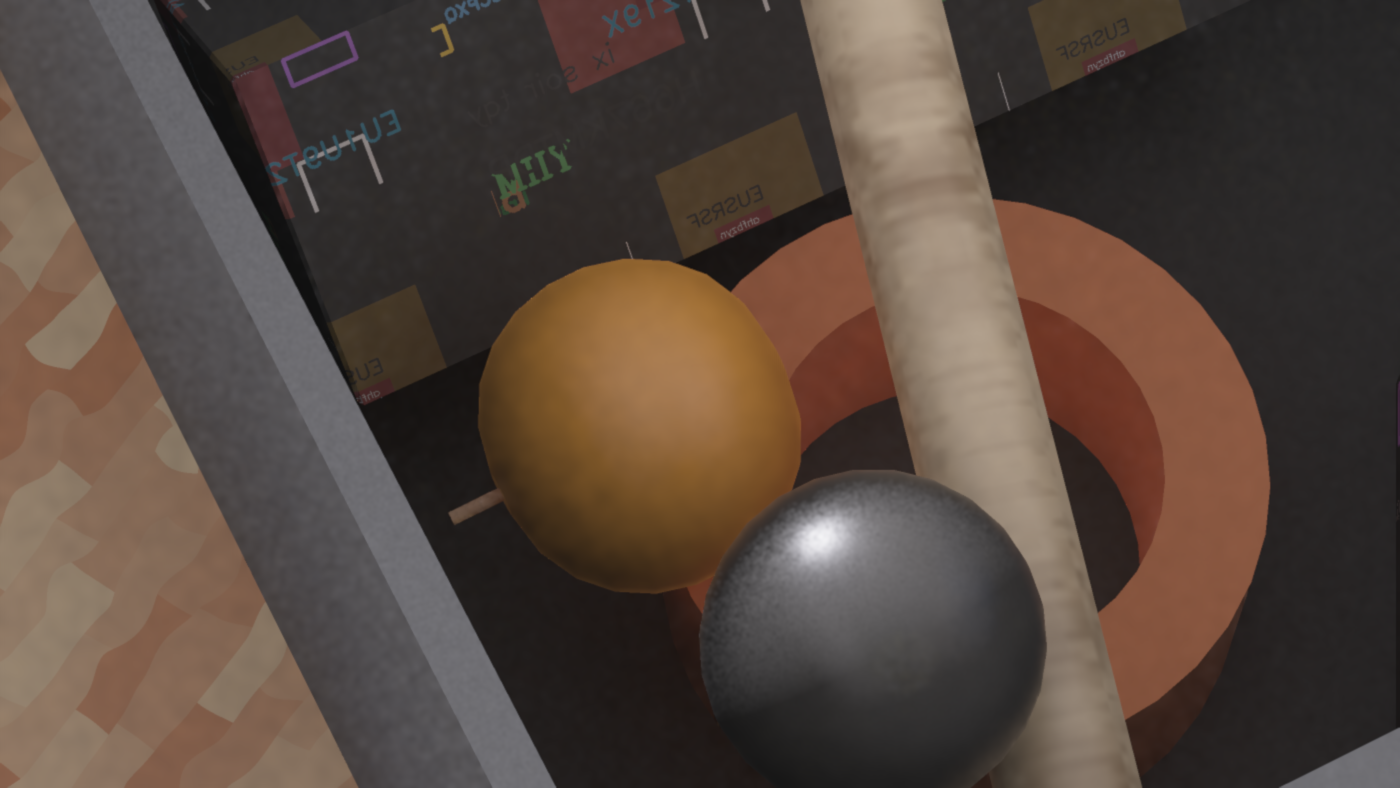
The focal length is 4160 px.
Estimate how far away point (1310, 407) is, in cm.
84.6
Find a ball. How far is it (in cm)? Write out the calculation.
Pixel: (873, 636)
Endpoints: (700, 629), (1045, 629)
Apparent size = 1045 - 700 = 345 px
Physical size ≈ 5.6 cm
Depth = focal length · physical size / apparent size = 4160 · 5.6 / 345 = 67.5 cm
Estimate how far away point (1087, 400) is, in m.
0.825
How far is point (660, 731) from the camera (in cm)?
81.8
